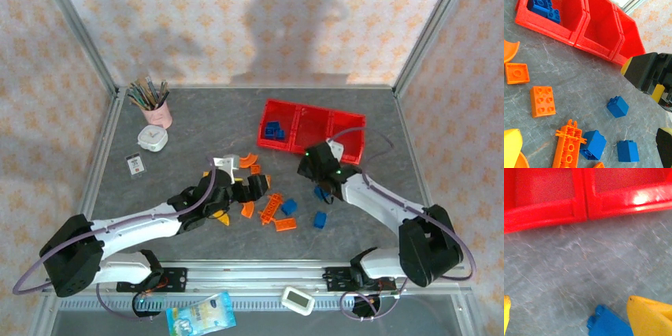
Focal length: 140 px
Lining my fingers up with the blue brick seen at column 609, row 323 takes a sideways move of 4.0 cm to the right.
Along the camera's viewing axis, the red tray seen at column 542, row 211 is 16.2 cm out.
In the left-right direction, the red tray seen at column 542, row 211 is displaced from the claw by 3.1 cm to the left.
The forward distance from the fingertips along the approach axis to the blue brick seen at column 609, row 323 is 2.0 cm.
